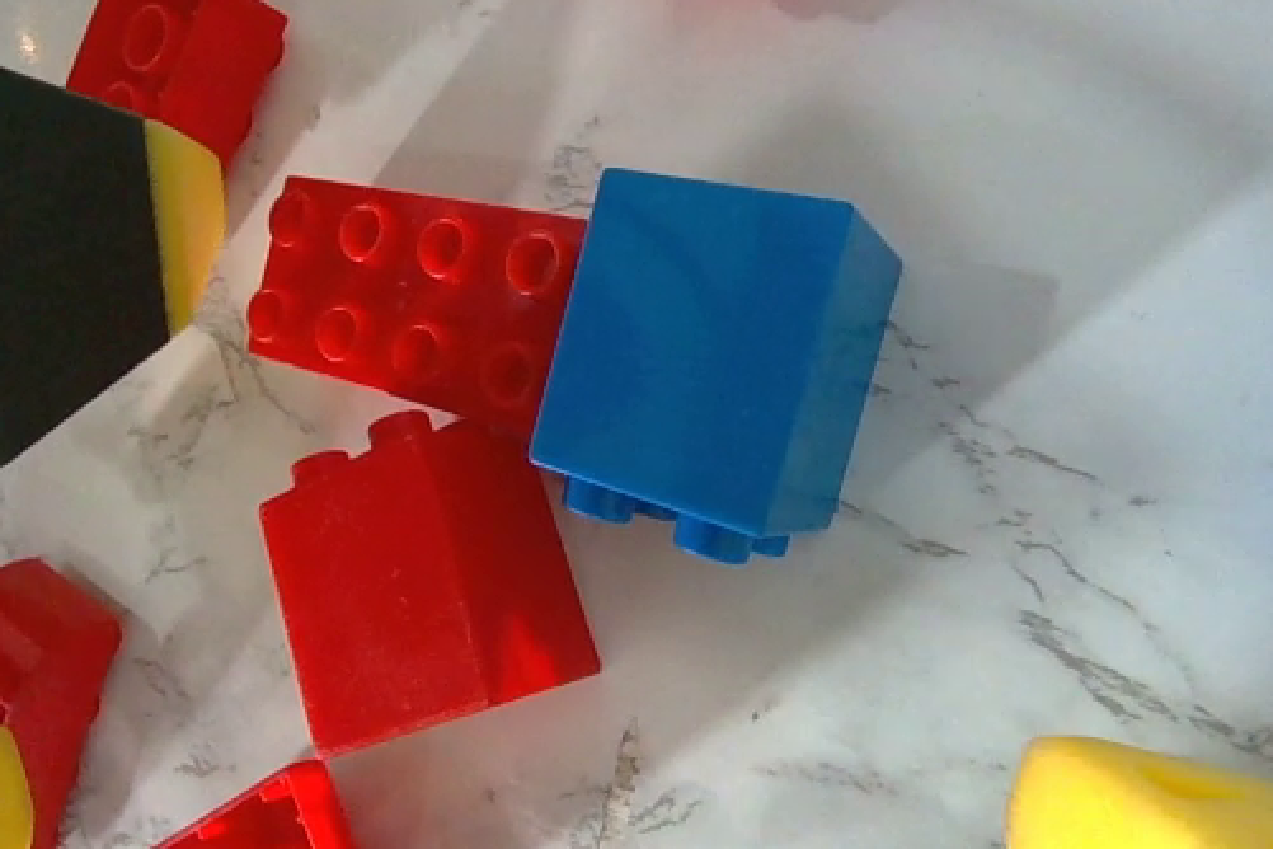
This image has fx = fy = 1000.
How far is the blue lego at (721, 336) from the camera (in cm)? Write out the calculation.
Real span ≈ 3.9 cm
Edges: (673, 517), (760, 191)
Span in the image = √((760 − 673)² + (517 − 191)²) = 337 px
Distance = focal length × real span / span in the image = 1000 × 3.9 / 337 = 11.6 cm
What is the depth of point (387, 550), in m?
0.137
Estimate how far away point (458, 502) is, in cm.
13.7
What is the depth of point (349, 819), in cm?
17.5
